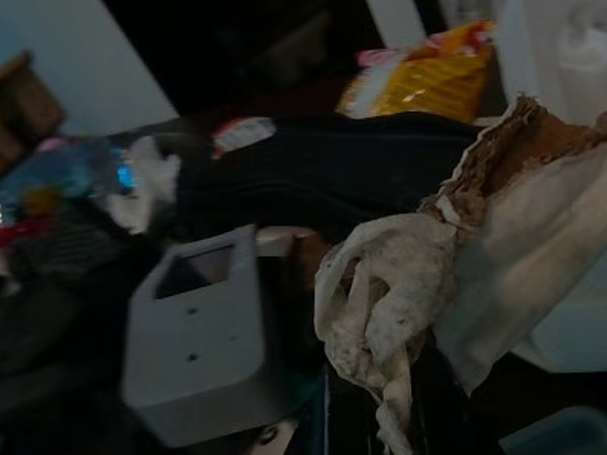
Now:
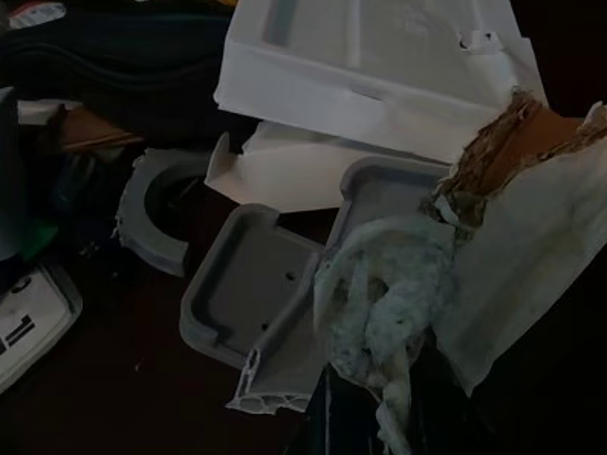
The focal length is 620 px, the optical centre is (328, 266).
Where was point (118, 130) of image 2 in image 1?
hidden
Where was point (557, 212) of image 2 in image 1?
moved
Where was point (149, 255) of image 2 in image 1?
hidden
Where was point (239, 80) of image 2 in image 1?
hidden
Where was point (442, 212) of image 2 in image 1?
on the gripper
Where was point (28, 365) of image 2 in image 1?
out of view
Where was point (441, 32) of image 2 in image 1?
out of view
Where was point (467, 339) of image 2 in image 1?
on the gripper
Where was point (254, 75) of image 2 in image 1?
hidden
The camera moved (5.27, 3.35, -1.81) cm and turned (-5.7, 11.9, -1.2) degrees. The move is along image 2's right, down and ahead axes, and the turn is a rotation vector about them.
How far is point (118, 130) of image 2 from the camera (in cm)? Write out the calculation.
In image 1: hidden, so can't triangulate
Estimated depth ≈ 26.6 cm
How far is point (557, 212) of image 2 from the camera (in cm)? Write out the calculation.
In image 1: it moved, so can't triangulate
Estimated depth ≈ 10.8 cm
